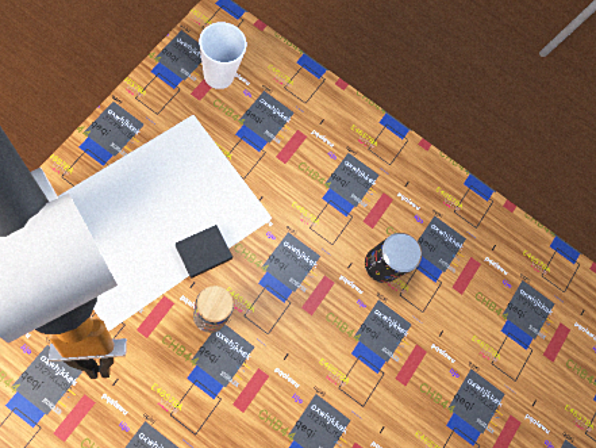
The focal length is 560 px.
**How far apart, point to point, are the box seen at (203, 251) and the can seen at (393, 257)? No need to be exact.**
I'd say 35 cm.

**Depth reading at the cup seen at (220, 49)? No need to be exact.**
Its depth is about 114 cm.

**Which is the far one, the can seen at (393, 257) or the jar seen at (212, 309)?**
The more distant is the can.

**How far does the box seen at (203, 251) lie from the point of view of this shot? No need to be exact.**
It's 103 cm away.

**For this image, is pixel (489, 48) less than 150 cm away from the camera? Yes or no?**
no

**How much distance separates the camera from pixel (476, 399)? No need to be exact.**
It's roughly 108 cm from the lens.

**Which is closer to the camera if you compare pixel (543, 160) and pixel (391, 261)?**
Pixel (391, 261), it seems.

